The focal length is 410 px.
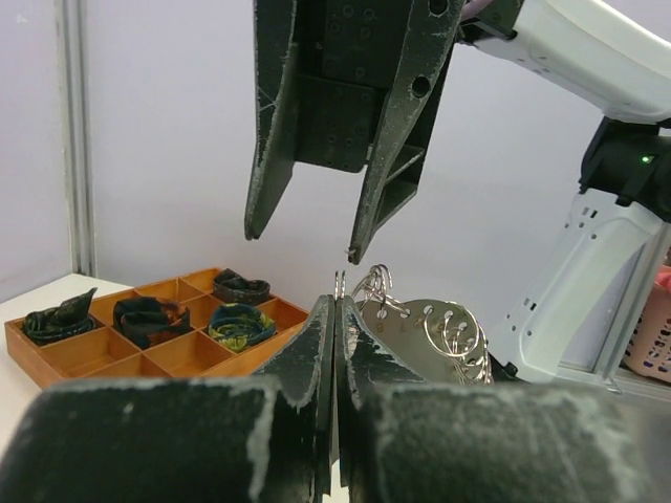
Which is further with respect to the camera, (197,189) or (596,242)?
(197,189)

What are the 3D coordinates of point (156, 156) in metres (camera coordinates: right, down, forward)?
(-0.346, -0.176, 0.761)

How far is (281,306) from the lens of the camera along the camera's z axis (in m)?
0.711

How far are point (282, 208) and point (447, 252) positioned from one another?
30.6 centimetres

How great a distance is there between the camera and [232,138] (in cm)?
73.0

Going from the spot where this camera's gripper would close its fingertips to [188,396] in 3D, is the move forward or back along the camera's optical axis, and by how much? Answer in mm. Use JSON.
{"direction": "back", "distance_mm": 116}

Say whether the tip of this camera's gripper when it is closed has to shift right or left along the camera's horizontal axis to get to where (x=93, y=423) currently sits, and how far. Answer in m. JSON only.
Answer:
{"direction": "left", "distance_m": 0.017}

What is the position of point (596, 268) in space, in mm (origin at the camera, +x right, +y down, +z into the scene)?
(238, 17, 380)

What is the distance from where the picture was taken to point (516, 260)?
711mm

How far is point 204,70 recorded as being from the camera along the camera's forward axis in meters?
0.704

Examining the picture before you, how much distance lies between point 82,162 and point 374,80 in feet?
2.541

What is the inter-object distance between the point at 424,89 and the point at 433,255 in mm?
574

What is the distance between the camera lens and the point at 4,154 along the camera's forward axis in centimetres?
64.4

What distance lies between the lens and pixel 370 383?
0.074 m

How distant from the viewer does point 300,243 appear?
764 mm

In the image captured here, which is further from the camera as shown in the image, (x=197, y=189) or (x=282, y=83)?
(x=197, y=189)

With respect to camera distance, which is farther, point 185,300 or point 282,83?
point 185,300

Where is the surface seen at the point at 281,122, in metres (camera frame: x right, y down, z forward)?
(-0.028, -0.059, 0.187)

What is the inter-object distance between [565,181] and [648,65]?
1.209 feet

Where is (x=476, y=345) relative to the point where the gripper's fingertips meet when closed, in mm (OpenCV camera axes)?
(54, 17, 8)

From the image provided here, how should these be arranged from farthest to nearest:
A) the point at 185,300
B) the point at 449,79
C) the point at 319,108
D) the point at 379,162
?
the point at 185,300 > the point at 449,79 > the point at 319,108 > the point at 379,162

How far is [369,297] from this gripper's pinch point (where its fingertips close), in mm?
18

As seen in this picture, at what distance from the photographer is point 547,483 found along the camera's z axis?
2.9cm

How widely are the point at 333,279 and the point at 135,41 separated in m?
0.548

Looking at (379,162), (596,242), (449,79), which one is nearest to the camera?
(379,162)

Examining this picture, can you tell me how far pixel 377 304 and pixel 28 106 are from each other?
780 mm

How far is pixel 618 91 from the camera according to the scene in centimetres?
32.7
